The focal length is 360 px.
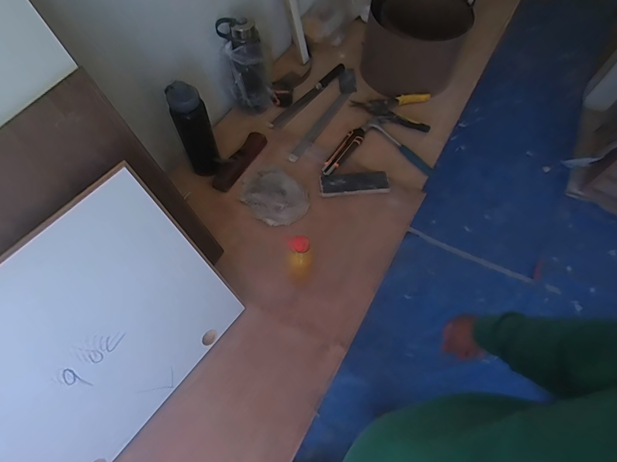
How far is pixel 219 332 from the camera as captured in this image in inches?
29.87

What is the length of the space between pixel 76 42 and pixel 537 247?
171.0 centimetres

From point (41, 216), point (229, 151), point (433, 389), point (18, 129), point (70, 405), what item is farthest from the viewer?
point (433, 389)

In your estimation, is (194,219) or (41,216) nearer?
(41,216)

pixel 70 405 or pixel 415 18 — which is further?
pixel 415 18

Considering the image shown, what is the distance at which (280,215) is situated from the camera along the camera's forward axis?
90.3cm

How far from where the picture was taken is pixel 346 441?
1.228 meters

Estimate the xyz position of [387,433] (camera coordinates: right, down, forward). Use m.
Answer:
(0.078, 0.201, 0.359)

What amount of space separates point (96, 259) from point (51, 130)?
241mm

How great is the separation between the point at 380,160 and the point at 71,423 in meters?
0.895

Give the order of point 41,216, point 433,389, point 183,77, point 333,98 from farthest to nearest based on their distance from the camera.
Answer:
point 433,389 > point 333,98 > point 183,77 > point 41,216

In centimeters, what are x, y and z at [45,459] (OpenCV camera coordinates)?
(-41.9, 36.5, 57.9)

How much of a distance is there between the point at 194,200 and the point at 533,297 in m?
1.358

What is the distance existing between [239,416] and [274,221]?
0.434 meters

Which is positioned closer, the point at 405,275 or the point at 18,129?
the point at 18,129

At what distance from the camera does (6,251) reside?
0.478 metres

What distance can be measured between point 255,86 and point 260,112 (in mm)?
91

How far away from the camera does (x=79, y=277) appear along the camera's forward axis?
62.8 centimetres

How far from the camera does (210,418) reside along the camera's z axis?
70.5cm

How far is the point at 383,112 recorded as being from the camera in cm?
105.5

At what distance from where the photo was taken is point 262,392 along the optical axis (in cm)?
71.5

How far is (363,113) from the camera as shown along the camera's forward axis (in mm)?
1062

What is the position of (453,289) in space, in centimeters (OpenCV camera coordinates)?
(59.4, 23.8, 148.5)
